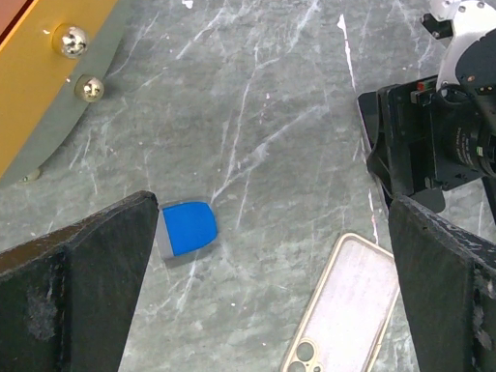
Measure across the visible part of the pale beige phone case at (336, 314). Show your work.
Physical span ≈ 7.9 cm
Opposite edges: (310, 303), (383, 335)
Apparent span = √((383 − 310)² + (335 − 303)²) = 80 px
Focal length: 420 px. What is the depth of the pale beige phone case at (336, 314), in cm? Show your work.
Distance from the camera = focal length × physical span ÷ apparent span = 420 × 7.9 ÷ 80 = 41.5 cm
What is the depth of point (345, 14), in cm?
50.0
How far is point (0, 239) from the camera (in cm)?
34.9
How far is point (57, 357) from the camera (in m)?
0.086
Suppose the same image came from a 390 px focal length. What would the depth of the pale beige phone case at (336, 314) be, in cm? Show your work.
Distance from the camera = focal length × physical span ÷ apparent span = 390 × 7.9 ÷ 80 = 38.5 cm
